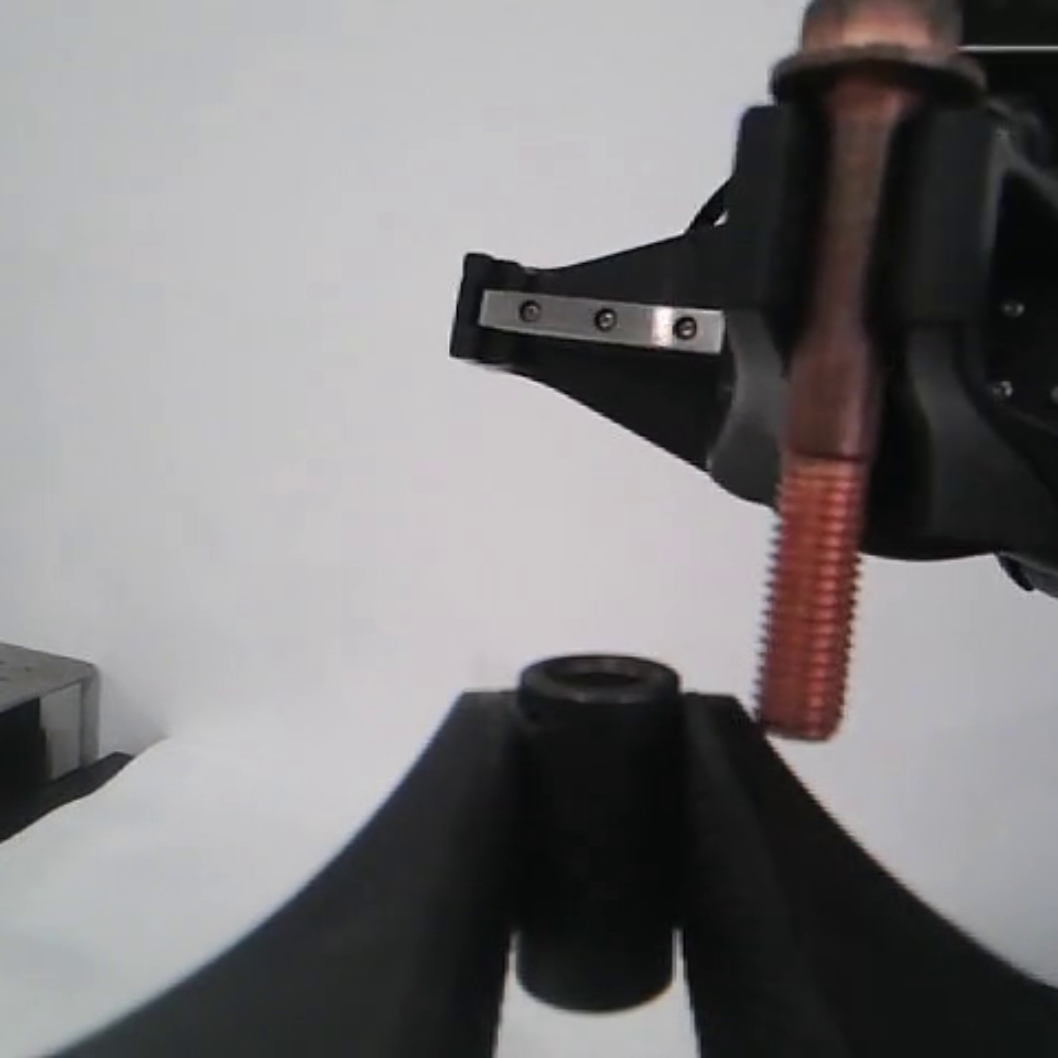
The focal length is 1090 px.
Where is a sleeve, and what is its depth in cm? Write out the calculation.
Position in the image: (600, 823)
Edge pixels: (598, 655), (598, 1012)
Span in the image = 1012 − 655 = 357 px
Physical span ≈ 3.3 cm
Depth = focal length × physical span / span in the image = 1090 × 3.3 / 357 = 10.1 cm
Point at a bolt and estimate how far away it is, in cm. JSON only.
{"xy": [821, 532], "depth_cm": 13.4}
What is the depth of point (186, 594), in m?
0.80
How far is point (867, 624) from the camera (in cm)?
66.7
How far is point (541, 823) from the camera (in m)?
0.10
